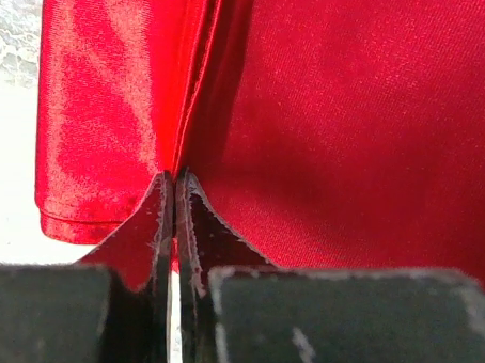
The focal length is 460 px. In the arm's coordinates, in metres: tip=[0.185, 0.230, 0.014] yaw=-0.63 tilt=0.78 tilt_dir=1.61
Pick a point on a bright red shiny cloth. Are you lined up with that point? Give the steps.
Bright red shiny cloth: at (345, 38)
Where the gripper would land if it went straight down: (184, 177)
Offset right in the image ≈ 0.048 m
Offset up in the image ≈ 0.048 m
Image right, in the arm's axes = (cos(yaw), sin(yaw)) = (cos(-0.63), sin(-0.63)) = (0.808, -0.589)
Image up, in the arm's axes = (-sin(yaw), cos(yaw)) = (0.589, 0.808)
Move = offset right × image right + offset up × image up = 0.048 × (0.808, -0.589) + 0.048 × (0.589, 0.808) = (0.067, 0.011) m
Goal = tip + move = (0.185, 0.230) + (0.067, 0.011) = (0.252, 0.241) m
Distance to move = √(0.067² + 0.011²) = 0.068 m
Lined up (within 0.02 m)? 0.068 ≥ 0.02, so no
